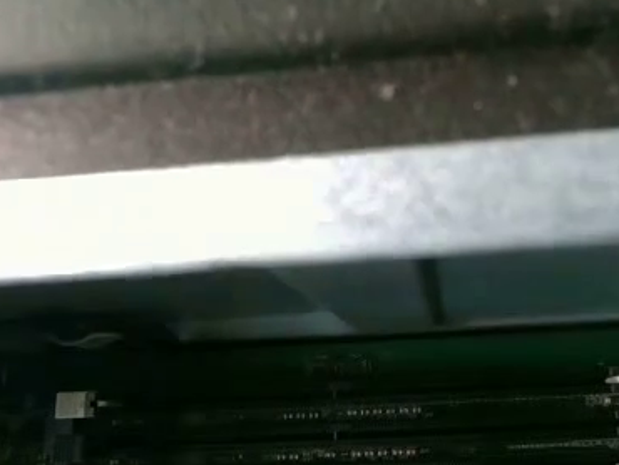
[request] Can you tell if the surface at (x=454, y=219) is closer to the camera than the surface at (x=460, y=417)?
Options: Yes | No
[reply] Yes
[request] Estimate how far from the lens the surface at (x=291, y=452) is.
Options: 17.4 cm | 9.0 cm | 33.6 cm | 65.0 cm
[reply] 17.4 cm
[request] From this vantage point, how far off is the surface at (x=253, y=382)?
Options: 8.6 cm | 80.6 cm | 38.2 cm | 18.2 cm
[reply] 18.2 cm
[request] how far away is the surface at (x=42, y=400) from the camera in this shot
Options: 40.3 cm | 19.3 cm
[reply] 19.3 cm
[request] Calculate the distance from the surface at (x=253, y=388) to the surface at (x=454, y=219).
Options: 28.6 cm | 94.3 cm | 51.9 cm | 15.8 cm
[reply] 15.8 cm
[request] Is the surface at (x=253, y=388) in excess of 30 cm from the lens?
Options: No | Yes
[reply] No
